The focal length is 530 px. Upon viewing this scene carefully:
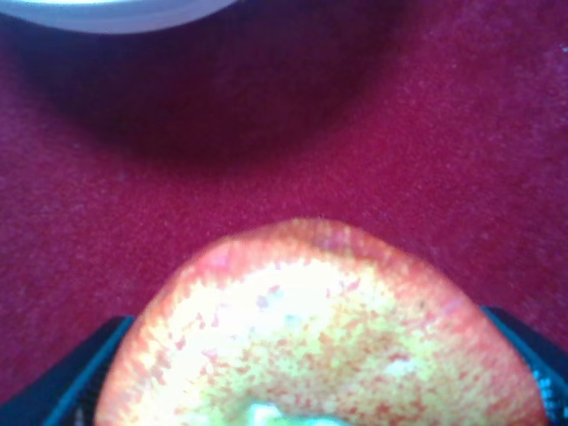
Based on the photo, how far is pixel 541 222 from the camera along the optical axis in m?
0.192

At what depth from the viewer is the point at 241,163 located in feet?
0.601

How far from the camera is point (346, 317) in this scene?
78 millimetres

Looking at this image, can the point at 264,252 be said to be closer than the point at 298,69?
Yes

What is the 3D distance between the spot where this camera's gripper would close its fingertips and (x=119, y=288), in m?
0.083

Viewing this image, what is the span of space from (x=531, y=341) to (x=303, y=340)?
5.4cm

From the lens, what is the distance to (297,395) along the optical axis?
0.259ft

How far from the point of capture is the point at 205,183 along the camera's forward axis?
0.597ft

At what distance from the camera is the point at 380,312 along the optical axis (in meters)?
0.078

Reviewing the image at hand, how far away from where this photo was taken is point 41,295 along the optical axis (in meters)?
0.176

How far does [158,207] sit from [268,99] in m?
0.053

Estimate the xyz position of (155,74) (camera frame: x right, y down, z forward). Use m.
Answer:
(-0.043, -0.048, 0.182)

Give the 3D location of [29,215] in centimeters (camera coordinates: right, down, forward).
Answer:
(-8.3, -0.1, 17.7)

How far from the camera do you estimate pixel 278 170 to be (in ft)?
0.604

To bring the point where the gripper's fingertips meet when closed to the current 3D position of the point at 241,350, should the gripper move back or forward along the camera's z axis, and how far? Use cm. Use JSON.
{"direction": "back", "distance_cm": 4.2}

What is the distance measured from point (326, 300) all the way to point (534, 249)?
140mm

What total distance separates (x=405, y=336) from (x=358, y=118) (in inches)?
4.75

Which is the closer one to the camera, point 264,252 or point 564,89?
point 264,252

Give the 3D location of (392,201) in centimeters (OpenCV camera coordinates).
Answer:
(3.9, -0.5, 18.7)

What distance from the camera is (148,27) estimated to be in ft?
0.472

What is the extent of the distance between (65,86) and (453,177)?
0.446ft

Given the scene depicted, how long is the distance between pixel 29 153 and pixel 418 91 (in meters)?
0.134

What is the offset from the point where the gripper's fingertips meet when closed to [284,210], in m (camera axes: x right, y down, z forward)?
(-0.004, -0.033, 0.064)

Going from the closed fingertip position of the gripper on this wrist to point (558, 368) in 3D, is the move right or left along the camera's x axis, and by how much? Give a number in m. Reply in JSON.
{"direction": "right", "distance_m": 0.045}
